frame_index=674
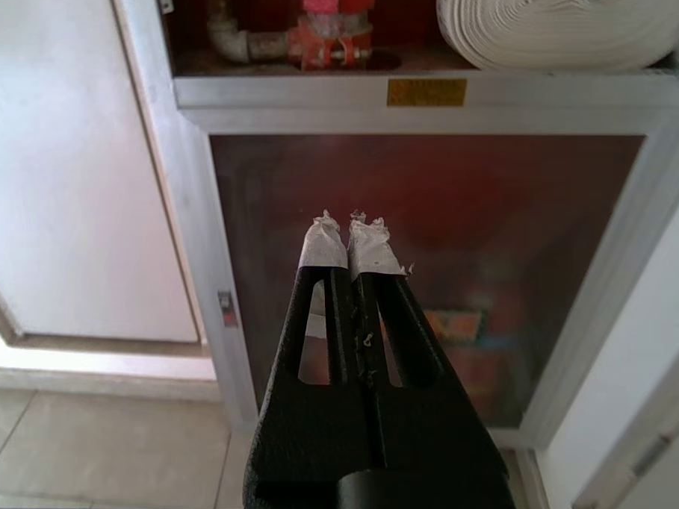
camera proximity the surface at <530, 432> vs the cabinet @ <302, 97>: cabinet @ <302, 97>
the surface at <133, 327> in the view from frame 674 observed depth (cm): 122.6
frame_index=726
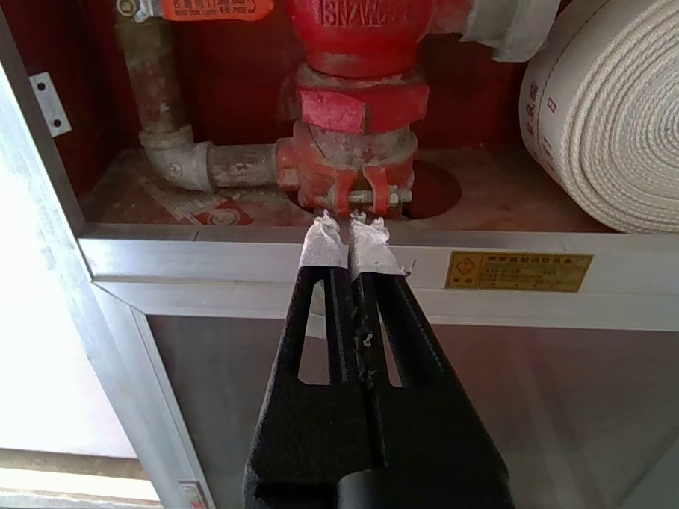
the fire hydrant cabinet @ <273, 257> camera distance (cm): 34.3
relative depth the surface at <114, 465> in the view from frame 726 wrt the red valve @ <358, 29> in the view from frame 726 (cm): 71.7
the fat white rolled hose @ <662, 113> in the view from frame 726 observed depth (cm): 31.5
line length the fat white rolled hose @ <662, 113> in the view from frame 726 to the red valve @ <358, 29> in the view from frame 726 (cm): 19.9
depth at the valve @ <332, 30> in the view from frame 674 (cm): 59.7
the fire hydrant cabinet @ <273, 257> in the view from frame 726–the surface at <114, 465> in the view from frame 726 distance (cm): 91.0
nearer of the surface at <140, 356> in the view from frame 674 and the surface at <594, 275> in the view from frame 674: surface at <594, 275> in the view from frame 674
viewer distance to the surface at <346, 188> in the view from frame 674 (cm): 68.5
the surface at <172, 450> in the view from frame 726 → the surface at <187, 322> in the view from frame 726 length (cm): 22.3
